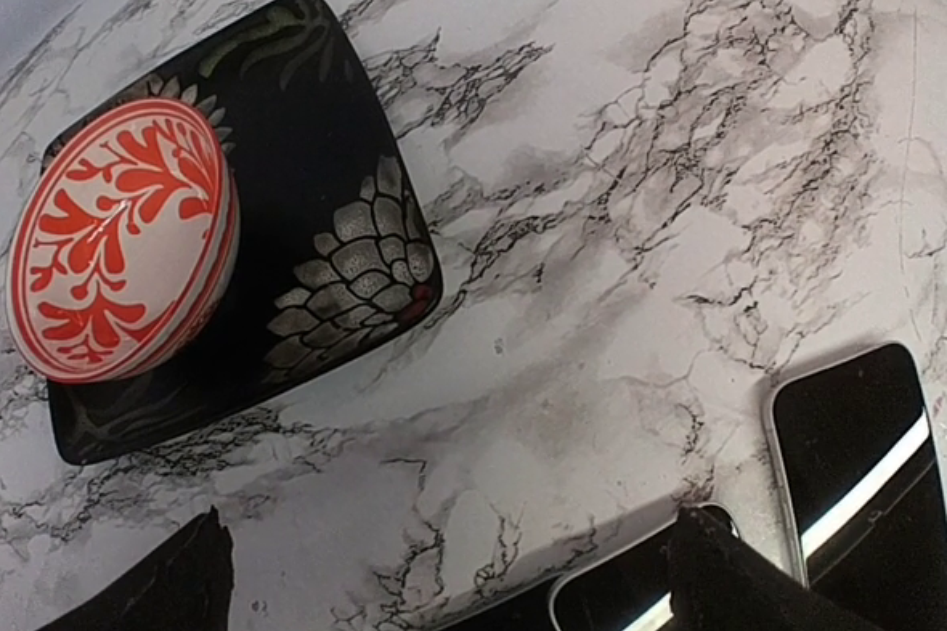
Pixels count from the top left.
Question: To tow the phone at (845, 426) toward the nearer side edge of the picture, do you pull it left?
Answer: no

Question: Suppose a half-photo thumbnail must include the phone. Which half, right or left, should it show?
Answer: right

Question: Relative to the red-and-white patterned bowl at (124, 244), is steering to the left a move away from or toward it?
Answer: toward

